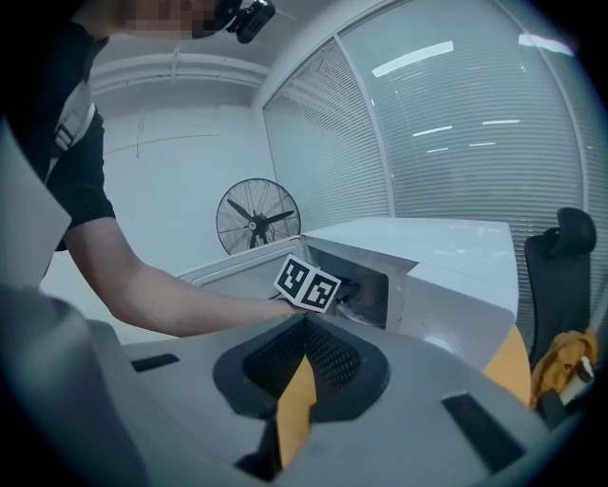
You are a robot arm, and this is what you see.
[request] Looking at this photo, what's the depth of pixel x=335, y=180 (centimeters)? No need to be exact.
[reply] The depth is 94 cm.
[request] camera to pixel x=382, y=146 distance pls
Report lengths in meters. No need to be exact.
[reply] 0.64 m, roughly.
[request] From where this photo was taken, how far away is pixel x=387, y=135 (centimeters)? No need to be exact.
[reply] Close to 60 cm.
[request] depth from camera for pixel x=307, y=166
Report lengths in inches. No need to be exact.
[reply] That's 43 in.
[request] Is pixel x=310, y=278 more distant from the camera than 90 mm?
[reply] yes
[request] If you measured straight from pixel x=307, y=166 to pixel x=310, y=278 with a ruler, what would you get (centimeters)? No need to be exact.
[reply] I'd say 111 cm.
